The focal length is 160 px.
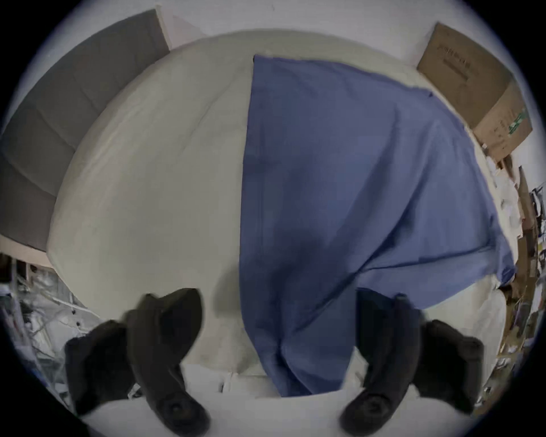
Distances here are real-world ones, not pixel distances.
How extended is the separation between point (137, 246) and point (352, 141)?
0.250 meters

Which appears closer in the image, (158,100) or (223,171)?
(223,171)

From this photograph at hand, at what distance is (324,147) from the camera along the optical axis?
14.7cm

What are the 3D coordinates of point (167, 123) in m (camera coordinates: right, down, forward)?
(-0.152, -0.139, 0.174)

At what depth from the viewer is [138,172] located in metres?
0.150

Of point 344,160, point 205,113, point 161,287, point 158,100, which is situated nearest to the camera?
point 161,287

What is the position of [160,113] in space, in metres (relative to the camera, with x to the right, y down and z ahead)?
(-0.185, -0.174, 0.185)

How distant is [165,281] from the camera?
11.7cm

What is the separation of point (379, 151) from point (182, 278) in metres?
0.236

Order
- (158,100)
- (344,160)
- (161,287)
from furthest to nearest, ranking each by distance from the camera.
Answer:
(158,100) → (344,160) → (161,287)

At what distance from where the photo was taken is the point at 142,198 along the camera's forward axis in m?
0.140

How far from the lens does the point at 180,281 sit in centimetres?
11.8

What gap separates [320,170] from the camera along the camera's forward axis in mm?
141

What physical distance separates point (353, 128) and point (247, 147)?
0.123 metres

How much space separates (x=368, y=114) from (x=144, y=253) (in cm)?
31.1

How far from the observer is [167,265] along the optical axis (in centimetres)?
12.1

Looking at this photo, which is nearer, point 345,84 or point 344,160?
point 344,160

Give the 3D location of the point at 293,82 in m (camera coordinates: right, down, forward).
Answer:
(0.029, -0.198, 0.179)

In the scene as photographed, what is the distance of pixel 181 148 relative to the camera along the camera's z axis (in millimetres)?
157

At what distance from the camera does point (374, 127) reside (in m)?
0.158

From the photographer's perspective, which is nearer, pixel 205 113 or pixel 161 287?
pixel 161 287

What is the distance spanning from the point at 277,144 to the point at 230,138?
0.177 ft

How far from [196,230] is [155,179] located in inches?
3.41
